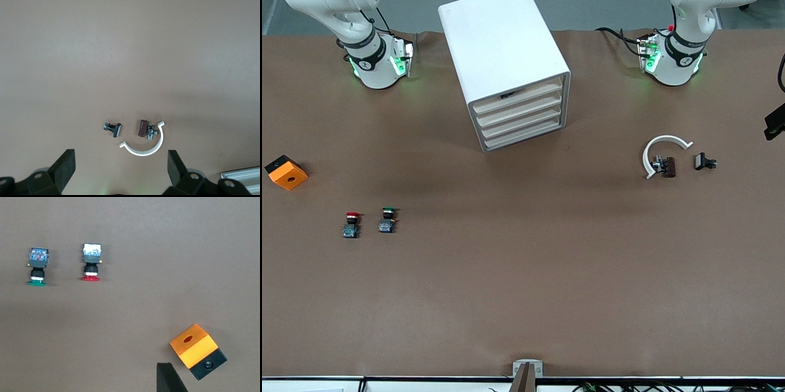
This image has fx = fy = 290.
<question>Does the end effector need a leftward or rightward shift to align with the red button seen at column 90, row 263?
A. left
B. right</question>
<answer>B</answer>
<question>Find the distance between the red button seen at column 90, row 263 and the camera.
A. 986 mm
B. 605 mm</question>
<answer>B</answer>
<question>How much should the hand move up or down, in its own frame, to line up with the red button seen at column 90, row 263? In mm, please. No need to be exact.</question>
<answer>5 mm up</answer>
